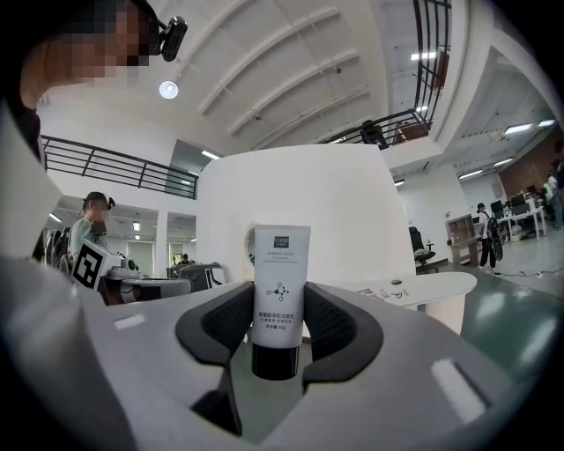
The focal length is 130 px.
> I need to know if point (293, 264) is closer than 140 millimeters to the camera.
yep
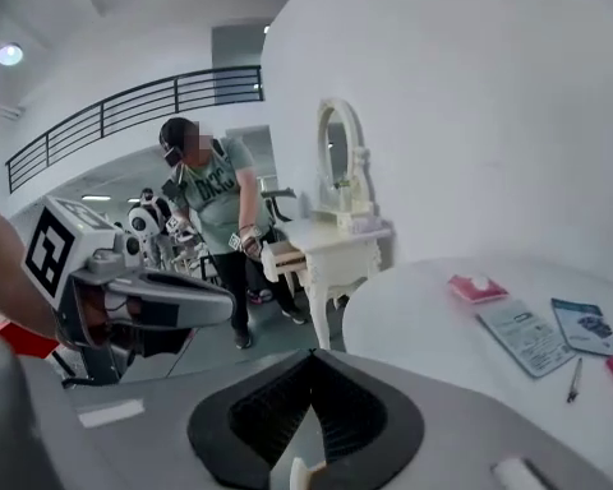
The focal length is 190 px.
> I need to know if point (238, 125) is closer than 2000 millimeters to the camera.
nope
